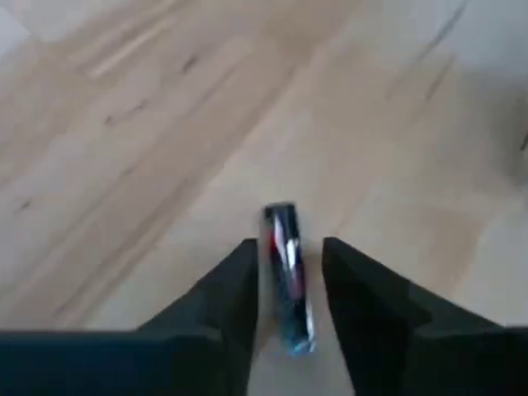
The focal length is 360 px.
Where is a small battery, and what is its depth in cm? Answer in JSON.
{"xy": [287, 276], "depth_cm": 9.6}
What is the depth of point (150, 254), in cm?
9.2
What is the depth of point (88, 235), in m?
0.090
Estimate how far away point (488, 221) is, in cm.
11.6
